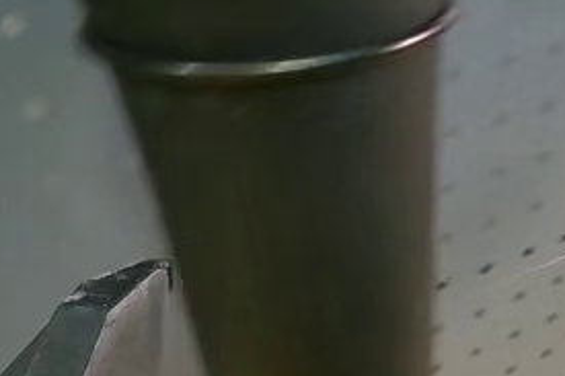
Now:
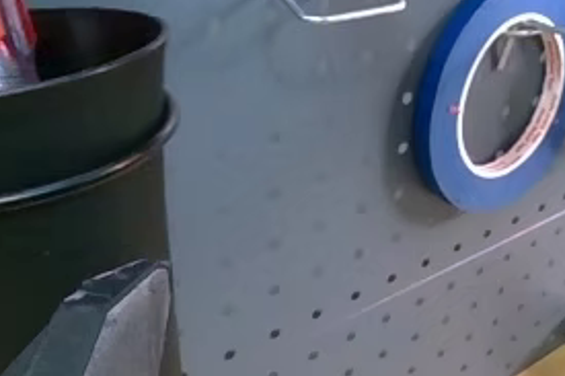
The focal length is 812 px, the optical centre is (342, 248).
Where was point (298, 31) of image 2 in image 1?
out of view
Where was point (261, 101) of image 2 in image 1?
[496, 22]
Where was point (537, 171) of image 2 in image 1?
out of view
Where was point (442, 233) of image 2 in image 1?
out of view
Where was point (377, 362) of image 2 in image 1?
out of view
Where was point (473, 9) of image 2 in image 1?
out of view
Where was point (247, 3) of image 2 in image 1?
out of view
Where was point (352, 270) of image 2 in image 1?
out of view
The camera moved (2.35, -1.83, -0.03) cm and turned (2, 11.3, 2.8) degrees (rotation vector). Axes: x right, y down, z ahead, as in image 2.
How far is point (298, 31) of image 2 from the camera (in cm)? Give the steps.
Match in image 1: out of view, so can't triangulate
Depth ≈ 30.0 cm
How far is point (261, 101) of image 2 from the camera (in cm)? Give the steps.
Match in image 1: (496, 22)
Lens distortion: small
Corrected for the turn = (496, 22) rotated by (-2, -11.3, -2.8) degrees = (323, 53)
Disparity in x = 323 - 261 = 62 px
Pixels from centre = 323 - 342 = -19 px
Depth = (focal length × move right - pixels from centre × move ahead) / disparity = (812 × 2.35 - (-19) × (-0.03)) / 62 = (1908.2 - 0.57) / 62 = 1907.63 / 62 = 30.8 cm
